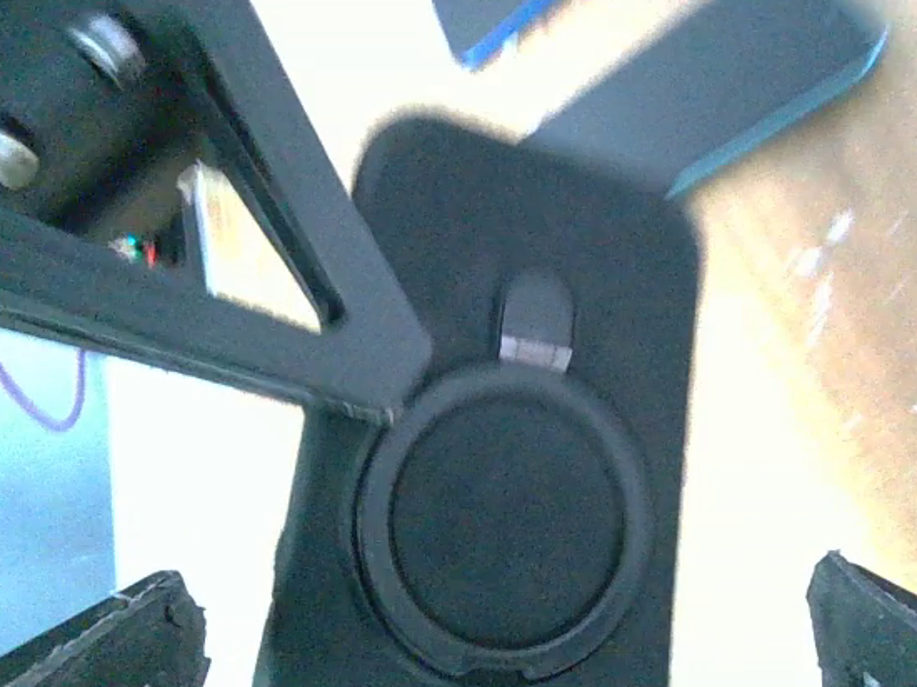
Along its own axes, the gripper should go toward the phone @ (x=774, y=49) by 10 cm right and 8 cm up.
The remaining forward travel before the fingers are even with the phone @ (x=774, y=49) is 20 cm.
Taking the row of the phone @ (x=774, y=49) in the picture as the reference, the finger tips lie below it.
